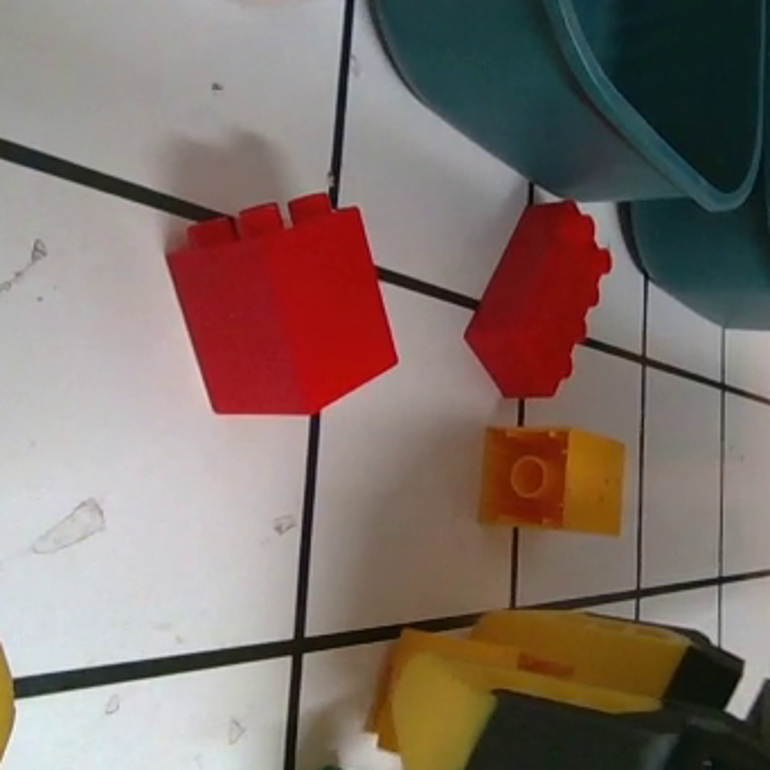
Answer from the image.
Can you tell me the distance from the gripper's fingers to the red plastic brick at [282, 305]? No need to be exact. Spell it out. Ten centimetres.
